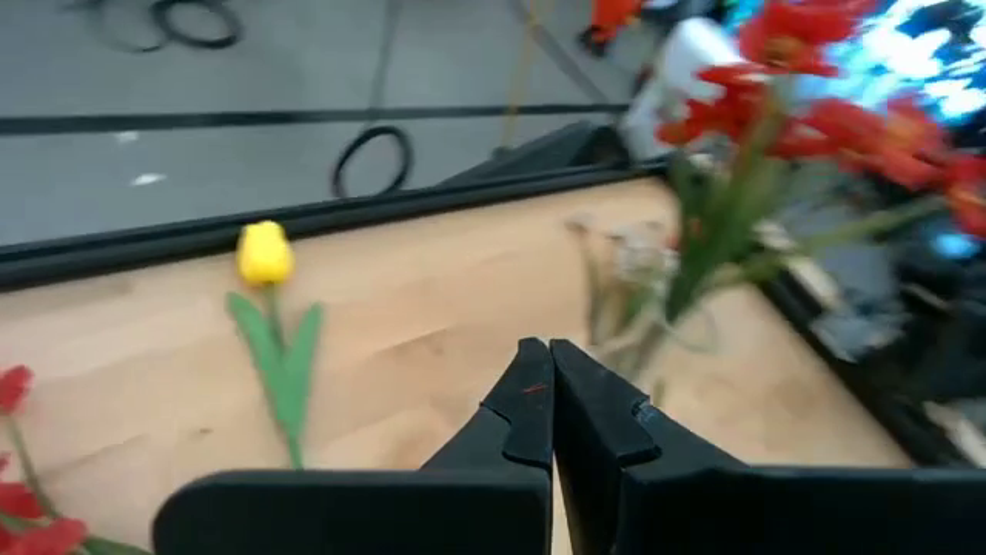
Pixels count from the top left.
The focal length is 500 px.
After mirroring the image left-to-right, is the red clustered spray on the left or right side?
=> Left.
Which direction of camera yaw, left or right, would bring the red clustered spray closer to the middle of the image?
=> Right.
